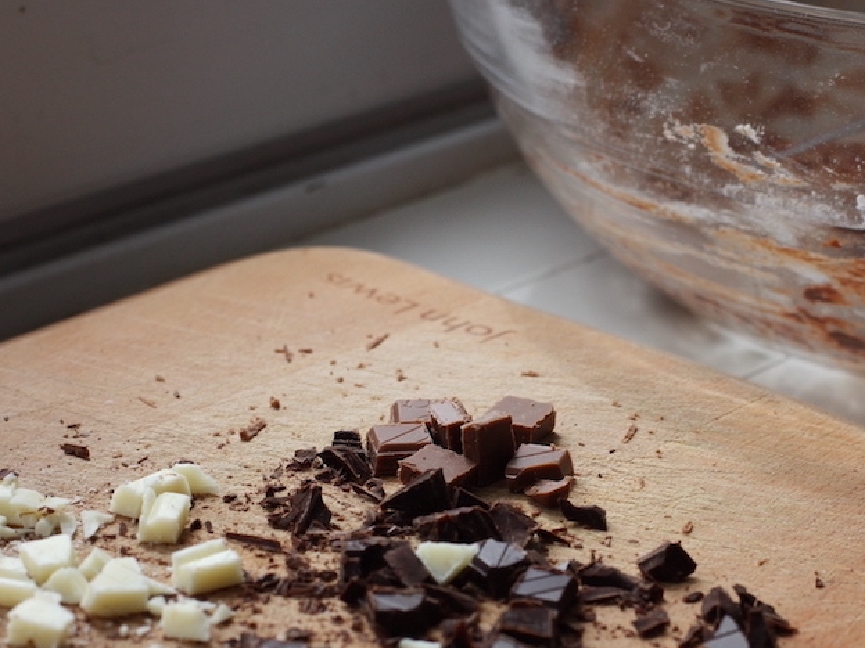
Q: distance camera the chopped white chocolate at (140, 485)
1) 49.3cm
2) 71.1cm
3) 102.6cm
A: 1)
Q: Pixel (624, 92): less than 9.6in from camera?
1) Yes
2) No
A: 2)
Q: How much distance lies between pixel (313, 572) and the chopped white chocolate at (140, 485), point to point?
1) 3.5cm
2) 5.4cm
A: 2)
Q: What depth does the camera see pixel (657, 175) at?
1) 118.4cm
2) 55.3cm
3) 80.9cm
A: 2)
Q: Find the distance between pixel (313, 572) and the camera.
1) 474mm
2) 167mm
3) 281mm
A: 1)
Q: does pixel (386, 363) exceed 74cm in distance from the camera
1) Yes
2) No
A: 2)
